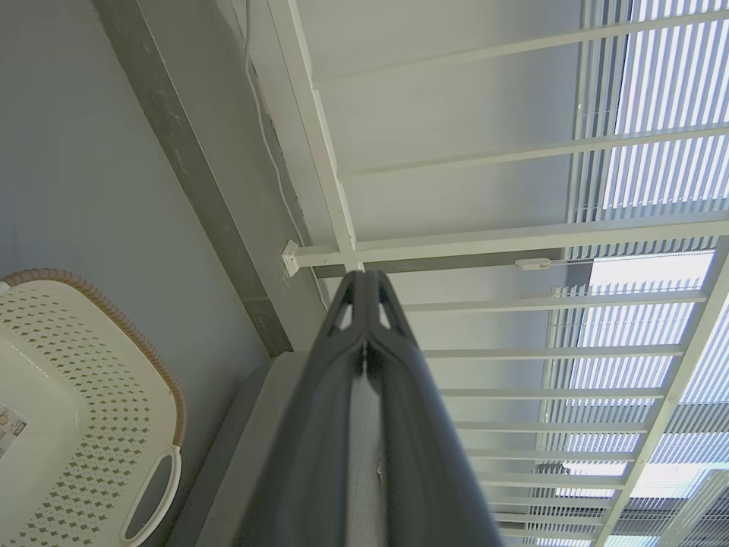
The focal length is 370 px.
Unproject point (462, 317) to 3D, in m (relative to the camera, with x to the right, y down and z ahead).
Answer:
(0.320, 0.142, 1.238)

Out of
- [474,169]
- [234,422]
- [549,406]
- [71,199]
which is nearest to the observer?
[71,199]

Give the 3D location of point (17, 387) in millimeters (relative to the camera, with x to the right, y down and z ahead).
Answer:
(-393, 130, 393)

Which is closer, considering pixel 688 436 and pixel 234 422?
pixel 234 422

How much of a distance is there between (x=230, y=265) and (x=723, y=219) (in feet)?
3.344

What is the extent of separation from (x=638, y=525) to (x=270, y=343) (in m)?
2.256

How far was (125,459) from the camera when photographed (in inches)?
17.24

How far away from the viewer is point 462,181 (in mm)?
1024

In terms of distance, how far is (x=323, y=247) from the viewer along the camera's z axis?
94.5 cm

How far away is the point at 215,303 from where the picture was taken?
2.503ft

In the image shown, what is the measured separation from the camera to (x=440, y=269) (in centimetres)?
115.3

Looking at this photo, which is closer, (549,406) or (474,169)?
(474,169)

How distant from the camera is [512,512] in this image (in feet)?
6.257

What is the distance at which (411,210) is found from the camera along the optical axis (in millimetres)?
1104

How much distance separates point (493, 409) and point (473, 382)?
0.145m

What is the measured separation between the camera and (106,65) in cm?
52.9

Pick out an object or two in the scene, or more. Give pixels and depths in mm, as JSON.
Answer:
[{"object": "basket", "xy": [17, 411], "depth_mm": 393}]

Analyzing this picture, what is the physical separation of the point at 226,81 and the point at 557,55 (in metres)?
0.719
